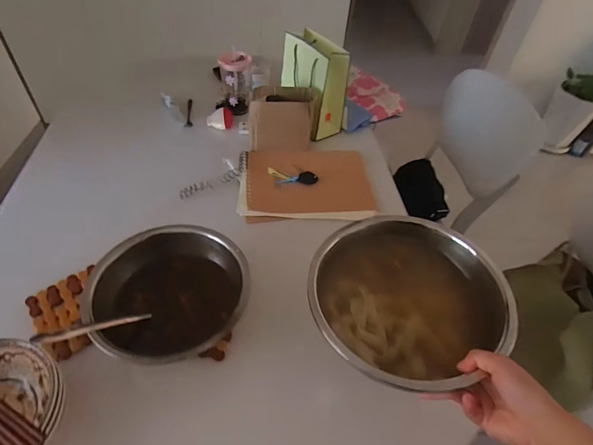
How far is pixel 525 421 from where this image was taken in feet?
1.16

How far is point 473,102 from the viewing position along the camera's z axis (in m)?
1.09

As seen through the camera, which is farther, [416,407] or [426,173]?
[426,173]

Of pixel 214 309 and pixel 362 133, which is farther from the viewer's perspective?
pixel 362 133

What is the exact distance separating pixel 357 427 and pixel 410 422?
9.0 centimetres

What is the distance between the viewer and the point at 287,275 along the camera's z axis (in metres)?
0.72

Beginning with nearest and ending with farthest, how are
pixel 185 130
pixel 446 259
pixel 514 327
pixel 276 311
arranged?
pixel 514 327 < pixel 446 259 < pixel 276 311 < pixel 185 130

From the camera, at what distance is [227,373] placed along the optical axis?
2.145 ft

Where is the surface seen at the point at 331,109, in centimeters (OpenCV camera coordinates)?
(9.3, -29.7, 97.0)

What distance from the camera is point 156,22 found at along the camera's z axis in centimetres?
166.6

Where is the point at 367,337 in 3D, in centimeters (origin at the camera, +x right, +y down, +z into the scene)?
(9.3, 15.0, 48.5)

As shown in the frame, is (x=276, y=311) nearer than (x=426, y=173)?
Yes

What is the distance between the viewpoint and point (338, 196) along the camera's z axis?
825 millimetres

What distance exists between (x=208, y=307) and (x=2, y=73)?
6.909 feet

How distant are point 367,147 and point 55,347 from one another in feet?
2.62

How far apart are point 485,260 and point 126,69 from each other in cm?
175.4

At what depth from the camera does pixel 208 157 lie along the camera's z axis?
98.2 centimetres

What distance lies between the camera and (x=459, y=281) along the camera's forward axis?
0.52 m

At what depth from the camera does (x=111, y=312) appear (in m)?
0.56

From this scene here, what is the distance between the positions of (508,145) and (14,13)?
2.27 m

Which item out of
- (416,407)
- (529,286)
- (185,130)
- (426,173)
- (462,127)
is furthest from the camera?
(426,173)

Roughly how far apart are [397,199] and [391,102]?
41.3 centimetres

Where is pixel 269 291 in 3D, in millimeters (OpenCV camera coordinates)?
(-52, 131, 704)
